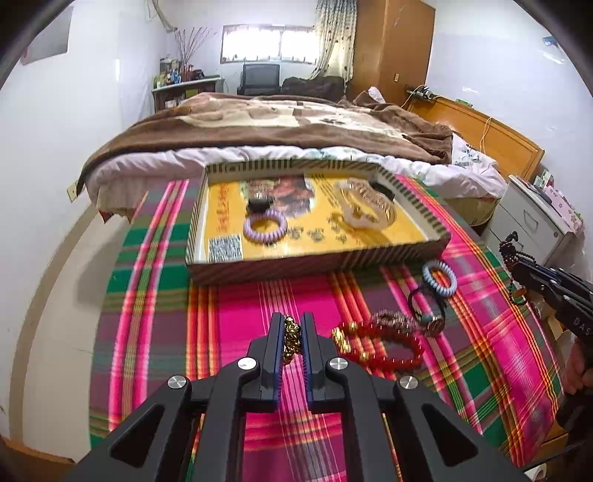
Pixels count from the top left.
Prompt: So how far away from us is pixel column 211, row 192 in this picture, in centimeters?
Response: 33.5cm

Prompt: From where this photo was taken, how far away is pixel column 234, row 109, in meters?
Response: 0.860m

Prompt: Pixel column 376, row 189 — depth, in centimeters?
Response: 37.3cm

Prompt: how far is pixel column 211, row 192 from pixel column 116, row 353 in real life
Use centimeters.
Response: 27.0cm

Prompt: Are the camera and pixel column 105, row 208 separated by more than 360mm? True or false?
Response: true

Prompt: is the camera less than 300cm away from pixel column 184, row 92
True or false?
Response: true

